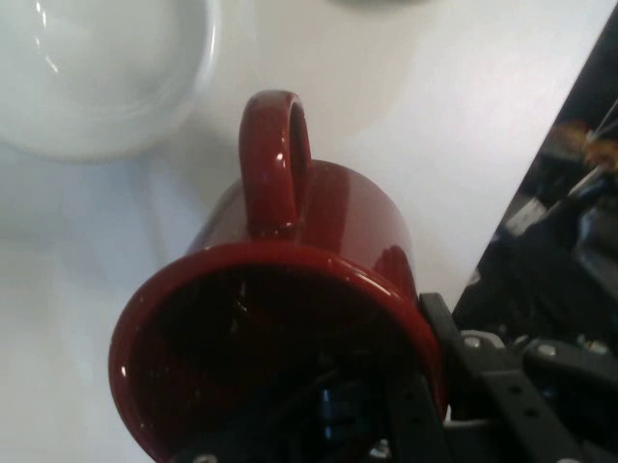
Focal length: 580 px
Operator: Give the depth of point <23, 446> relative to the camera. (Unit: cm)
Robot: ~41 cm
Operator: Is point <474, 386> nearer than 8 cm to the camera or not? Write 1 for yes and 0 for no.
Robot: 0
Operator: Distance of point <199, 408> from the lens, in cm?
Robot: ~18 cm
